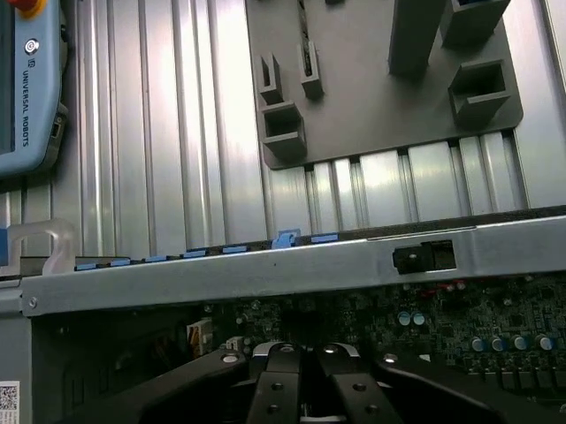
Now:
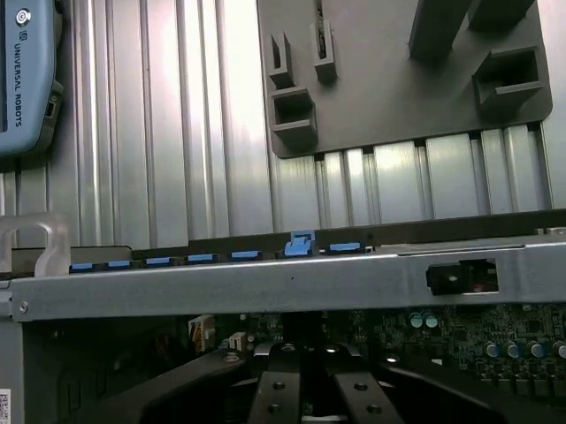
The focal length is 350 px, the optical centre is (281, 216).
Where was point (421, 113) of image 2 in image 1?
[402, 124]
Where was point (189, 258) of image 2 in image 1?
[184, 255]
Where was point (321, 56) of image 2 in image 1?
[307, 74]
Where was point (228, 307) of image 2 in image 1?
[219, 294]
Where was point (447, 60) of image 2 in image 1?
[424, 75]
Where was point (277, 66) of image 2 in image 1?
[267, 84]
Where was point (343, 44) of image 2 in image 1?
[328, 63]
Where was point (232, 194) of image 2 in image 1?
[227, 206]
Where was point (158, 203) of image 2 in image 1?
[157, 215]
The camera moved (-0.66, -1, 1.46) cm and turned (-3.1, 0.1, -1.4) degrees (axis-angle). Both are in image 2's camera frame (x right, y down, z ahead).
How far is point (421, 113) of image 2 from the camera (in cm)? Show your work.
Same point in image 1: (402, 124)
Lens distortion: small
Without the rotation = (402, 124) rotated by (3.1, -0.1, 1.4) degrees = (406, 107)
Shift in x = 406 − 421 = -15 px
Pixels from centre = 406 − 281 = 125 px
Depth = (focal length × move right − pixels from centre × move ahead) / shift = (350 × (-0.66) − 125 × 1.46) / (-15) = (-231 − 182.5) / (-15) = -413.5 / (-15) = 27.6 cm
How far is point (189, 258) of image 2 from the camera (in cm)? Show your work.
Same point in image 1: (184, 255)
Lens distortion: small
Without the rotation = (184, 255) rotated by (3.1, -0.1, 1.4) degrees = (183, 234)
Shift in y = 234 − 258 = -24 px
Pixels from centre = 234 − 216 = 18 px
Depth = (focal length × move down − pixels from centre × move ahead) / shift = (350 × (-1) − 18 × 1.46) / (-24) = (-350 − 26.28) / (-24) = -376.28 / (-24) = 15.7 cm
